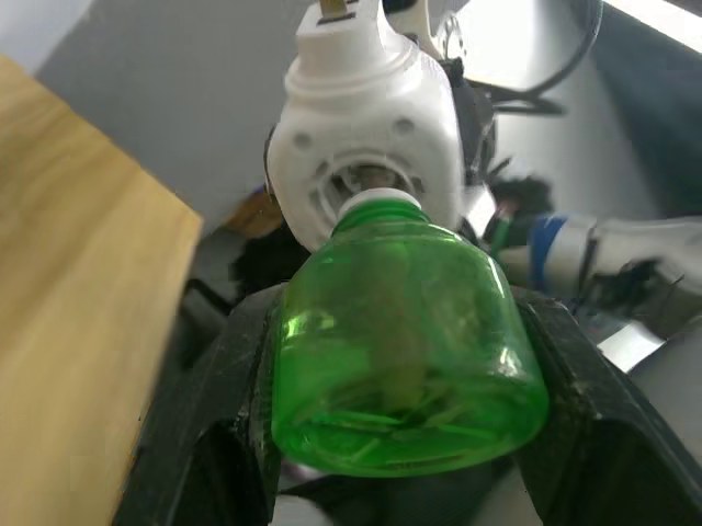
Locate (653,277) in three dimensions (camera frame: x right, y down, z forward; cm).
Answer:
(19.6, 1.1, 28.1)

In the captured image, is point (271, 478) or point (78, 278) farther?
point (78, 278)

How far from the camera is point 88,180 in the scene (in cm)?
45.2

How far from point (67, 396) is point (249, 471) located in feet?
1.00

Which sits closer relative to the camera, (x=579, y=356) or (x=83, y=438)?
(x=579, y=356)

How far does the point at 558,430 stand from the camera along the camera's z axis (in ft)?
0.20

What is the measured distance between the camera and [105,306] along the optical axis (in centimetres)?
37.0

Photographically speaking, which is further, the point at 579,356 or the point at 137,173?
the point at 137,173

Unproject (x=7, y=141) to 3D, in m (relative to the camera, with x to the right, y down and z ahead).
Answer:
(-0.320, -0.111, 0.394)

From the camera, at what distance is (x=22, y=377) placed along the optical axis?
0.912 feet

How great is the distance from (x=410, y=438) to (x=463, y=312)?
21 millimetres

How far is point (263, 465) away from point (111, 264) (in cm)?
40.7

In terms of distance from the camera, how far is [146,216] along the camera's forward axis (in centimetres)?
50.0

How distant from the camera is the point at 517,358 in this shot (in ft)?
0.21

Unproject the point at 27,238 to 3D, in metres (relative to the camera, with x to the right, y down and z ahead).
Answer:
(-0.264, -0.019, 0.346)

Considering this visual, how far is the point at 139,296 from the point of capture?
414mm

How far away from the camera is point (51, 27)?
0.56 meters

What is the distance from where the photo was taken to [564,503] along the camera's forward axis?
0.209 feet

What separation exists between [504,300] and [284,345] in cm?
3.6

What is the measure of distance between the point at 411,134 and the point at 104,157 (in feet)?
1.65

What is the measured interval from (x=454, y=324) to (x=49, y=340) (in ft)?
1.13

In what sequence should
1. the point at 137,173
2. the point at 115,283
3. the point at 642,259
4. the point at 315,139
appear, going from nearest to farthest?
the point at 315,139
the point at 642,259
the point at 115,283
the point at 137,173

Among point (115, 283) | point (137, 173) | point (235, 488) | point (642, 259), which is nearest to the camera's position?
point (235, 488)
